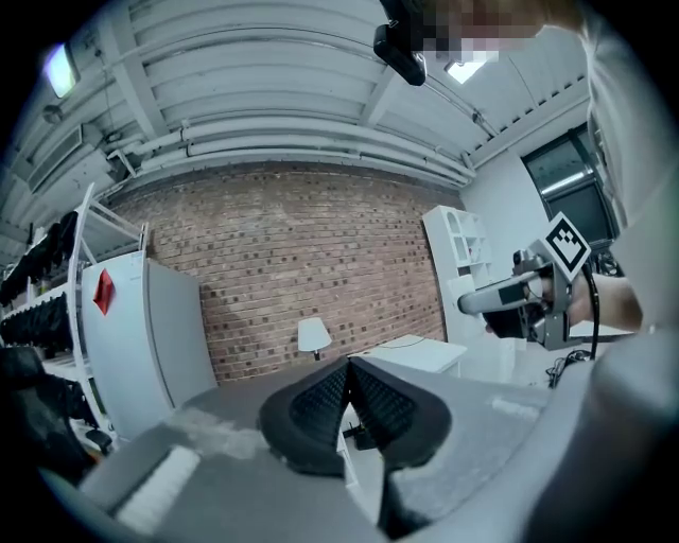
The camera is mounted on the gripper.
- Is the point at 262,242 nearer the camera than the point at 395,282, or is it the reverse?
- The point at 262,242.
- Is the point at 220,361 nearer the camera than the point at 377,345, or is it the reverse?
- The point at 220,361.
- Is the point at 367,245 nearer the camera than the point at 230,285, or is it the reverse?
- The point at 230,285.
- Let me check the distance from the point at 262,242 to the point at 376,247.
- Roughly 0.9 m in a straight line.
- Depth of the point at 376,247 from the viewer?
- 1.4 m from the camera.
